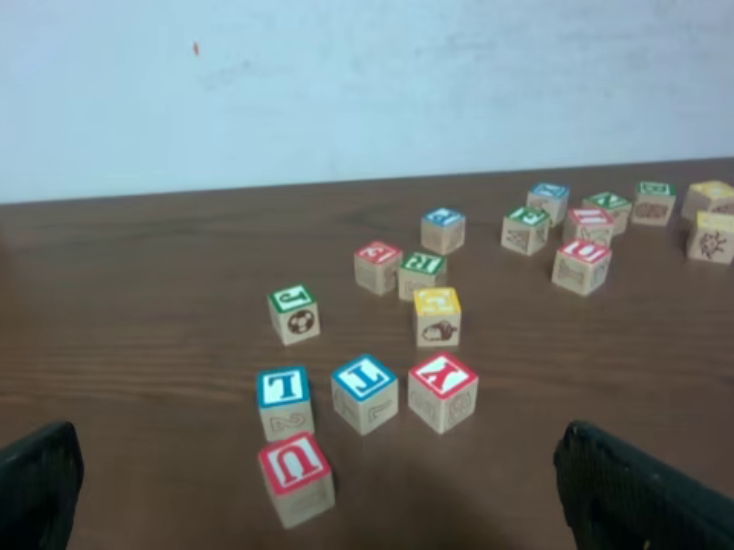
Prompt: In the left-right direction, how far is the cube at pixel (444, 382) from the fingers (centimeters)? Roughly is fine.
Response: Right 8cm.

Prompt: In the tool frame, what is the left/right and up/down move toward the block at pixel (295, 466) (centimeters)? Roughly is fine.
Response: Left 1cm; down 12cm.

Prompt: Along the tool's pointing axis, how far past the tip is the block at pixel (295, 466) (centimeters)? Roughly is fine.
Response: 11cm.

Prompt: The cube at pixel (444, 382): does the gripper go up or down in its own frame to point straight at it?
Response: Down.

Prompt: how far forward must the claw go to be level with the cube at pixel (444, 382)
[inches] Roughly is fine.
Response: 6in.

